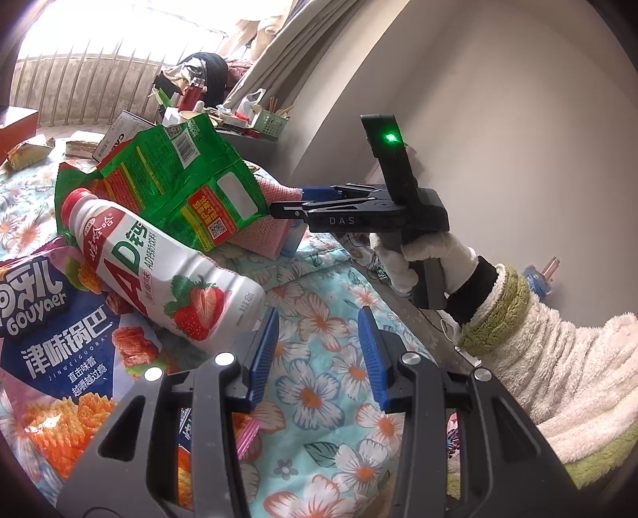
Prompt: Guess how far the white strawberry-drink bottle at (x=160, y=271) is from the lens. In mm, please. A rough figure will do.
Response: 129

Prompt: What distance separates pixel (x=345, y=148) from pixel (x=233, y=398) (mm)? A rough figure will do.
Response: 1736

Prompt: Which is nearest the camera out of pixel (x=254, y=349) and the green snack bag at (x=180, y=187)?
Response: pixel (x=254, y=349)

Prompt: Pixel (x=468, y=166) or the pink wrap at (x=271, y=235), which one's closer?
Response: pink wrap at (x=271, y=235)

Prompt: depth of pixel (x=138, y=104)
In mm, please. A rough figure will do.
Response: 1361

